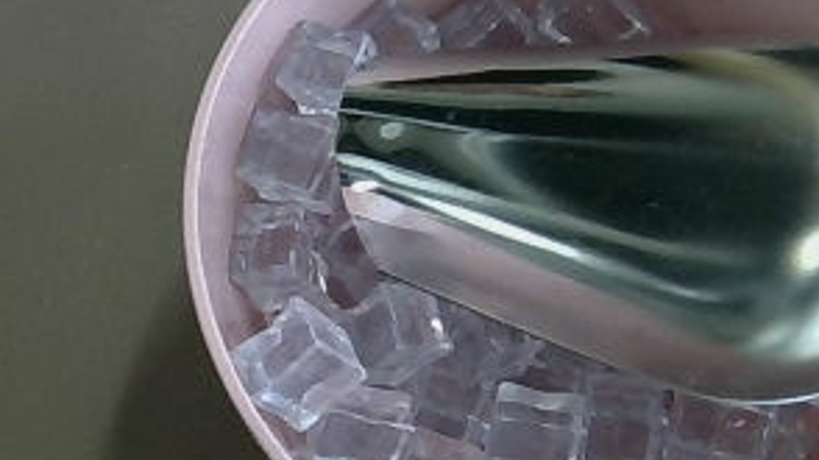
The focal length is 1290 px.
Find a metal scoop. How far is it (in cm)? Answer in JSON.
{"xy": [731, 224], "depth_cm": 29.2}
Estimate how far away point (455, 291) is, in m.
0.33
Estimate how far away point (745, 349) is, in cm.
29.8
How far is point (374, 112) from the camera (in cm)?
32.1
